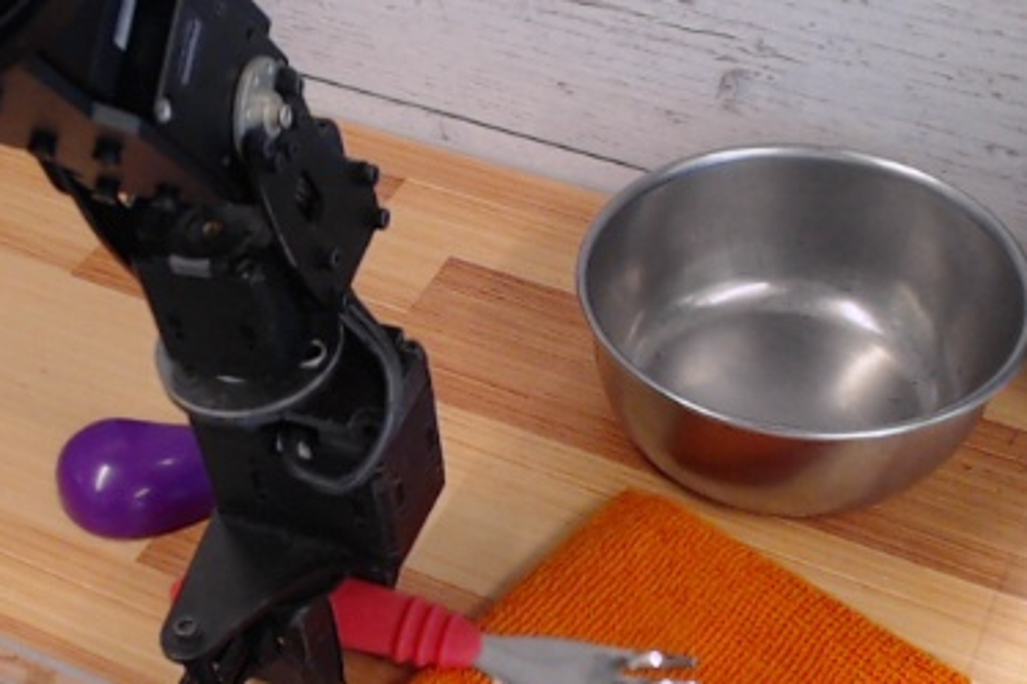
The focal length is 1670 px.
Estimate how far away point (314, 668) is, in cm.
39.0
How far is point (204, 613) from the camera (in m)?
0.361
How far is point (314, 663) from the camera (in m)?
0.389
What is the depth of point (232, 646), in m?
0.376
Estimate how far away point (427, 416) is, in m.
0.360
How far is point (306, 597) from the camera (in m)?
0.379
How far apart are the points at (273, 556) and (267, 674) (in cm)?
6.0
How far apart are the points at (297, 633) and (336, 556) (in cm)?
2.3
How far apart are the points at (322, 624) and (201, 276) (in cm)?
10.4
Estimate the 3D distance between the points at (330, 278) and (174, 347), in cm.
3.7
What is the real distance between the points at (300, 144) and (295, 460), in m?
0.074
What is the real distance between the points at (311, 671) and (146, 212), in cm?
12.1
